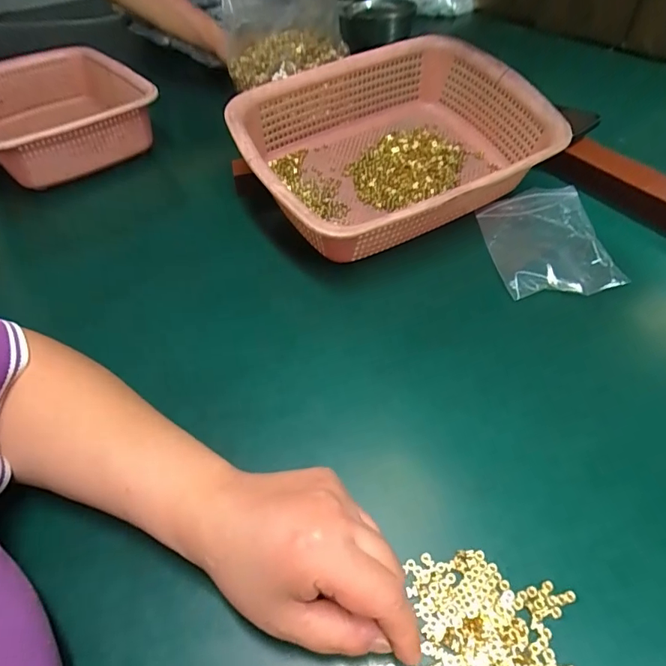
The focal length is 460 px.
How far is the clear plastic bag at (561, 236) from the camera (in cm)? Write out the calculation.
Edge pixels: (536, 188), (577, 294)
Actual size ≈ 10.6 cm
Size in pixels = √((577 − 536)² + (294 − 188)²) = 114 px
Depth = focal length × actual size / size in pixels = 460 × 10.6 / 114 = 42.8 cm
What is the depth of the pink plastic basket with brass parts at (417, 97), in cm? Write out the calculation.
Edge pixels: (266, 189), (532, 84)
Actual size ≈ 29.6 cm
Size in pixels = √((532 − 266)² + (189 − 84)²) = 286 px
Depth = focal length × actual size / size in pixels = 460 × 29.6 / 286 = 47.6 cm
